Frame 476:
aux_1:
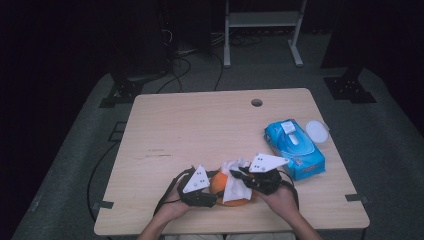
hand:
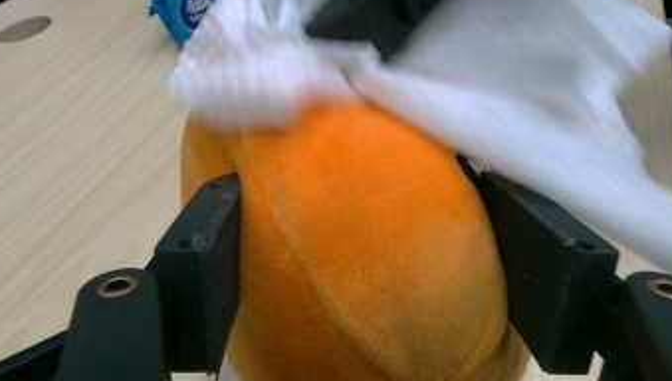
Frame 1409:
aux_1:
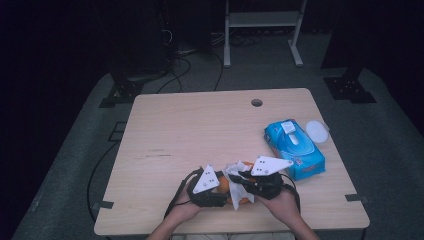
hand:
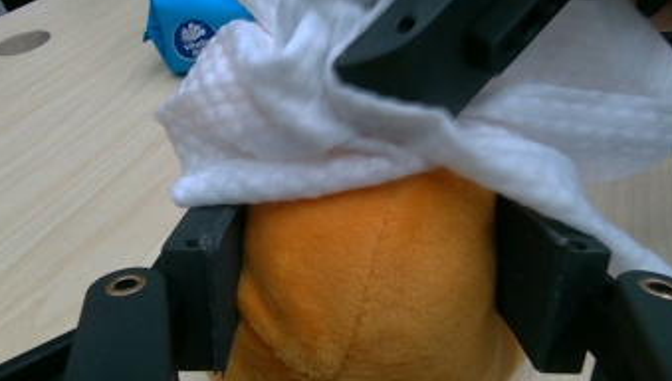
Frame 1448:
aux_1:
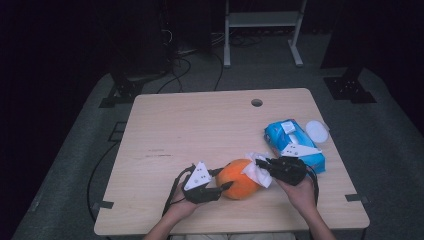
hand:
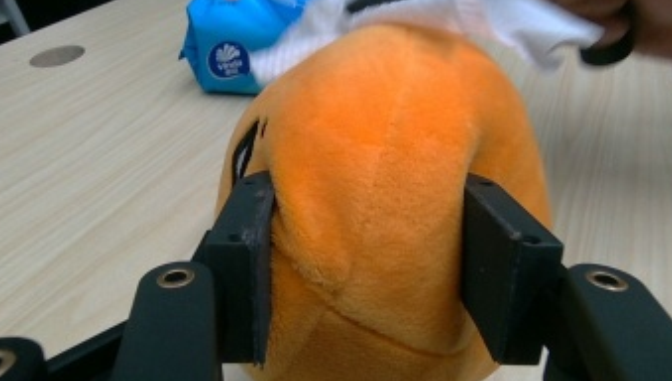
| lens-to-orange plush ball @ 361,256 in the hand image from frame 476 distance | 0.077 metres |
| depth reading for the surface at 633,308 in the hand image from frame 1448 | 0.063 metres |
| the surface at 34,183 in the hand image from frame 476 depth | 0.245 metres |
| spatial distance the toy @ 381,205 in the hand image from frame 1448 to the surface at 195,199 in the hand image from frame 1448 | 0.189 metres |
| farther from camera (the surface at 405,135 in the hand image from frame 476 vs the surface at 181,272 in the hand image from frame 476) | the surface at 405,135 in the hand image from frame 476 |
